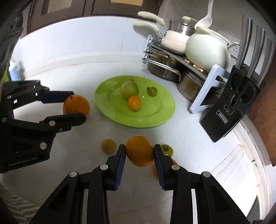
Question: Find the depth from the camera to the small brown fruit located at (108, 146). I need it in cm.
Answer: About 16.8 cm

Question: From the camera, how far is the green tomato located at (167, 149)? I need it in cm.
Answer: About 17.8 cm

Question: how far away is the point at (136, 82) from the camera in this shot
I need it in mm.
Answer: About 344 mm

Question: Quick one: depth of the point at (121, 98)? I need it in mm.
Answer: About 280 mm

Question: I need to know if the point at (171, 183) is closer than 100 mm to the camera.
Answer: Yes

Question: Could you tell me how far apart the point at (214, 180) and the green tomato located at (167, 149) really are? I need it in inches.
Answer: About 5.0 in

